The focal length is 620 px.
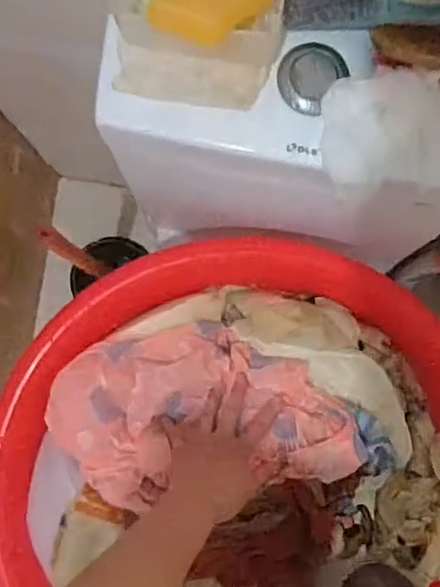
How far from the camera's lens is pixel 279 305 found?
2.160 feet

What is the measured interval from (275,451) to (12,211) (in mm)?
651

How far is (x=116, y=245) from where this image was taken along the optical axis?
1219 mm

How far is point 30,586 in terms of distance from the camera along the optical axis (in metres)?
0.641

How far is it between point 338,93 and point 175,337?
30.2cm

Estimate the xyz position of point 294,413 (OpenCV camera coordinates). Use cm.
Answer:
(8.1, 12.9, 64.6)

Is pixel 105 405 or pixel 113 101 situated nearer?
pixel 113 101

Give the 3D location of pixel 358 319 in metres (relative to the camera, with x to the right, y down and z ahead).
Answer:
(0.159, 0.030, 0.690)

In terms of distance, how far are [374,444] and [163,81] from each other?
40.4cm

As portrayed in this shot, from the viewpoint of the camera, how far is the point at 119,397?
637 mm

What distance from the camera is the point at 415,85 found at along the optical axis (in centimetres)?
49.9

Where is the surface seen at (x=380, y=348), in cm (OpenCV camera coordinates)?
(17.9, 6.2, 66.7)

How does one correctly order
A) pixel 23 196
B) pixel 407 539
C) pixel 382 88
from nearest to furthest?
1. pixel 382 88
2. pixel 407 539
3. pixel 23 196

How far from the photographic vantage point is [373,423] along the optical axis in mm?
646

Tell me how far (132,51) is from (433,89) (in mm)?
243

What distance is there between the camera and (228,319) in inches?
27.25

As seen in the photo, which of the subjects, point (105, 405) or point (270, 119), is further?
point (105, 405)

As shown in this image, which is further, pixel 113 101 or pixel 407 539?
pixel 407 539

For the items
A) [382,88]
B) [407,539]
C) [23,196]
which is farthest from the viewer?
[23,196]

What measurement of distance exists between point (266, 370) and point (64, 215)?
2.626ft

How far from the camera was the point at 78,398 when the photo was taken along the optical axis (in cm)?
61.7

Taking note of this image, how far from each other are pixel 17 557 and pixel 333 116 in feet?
1.730

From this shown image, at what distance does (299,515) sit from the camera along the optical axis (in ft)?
2.039
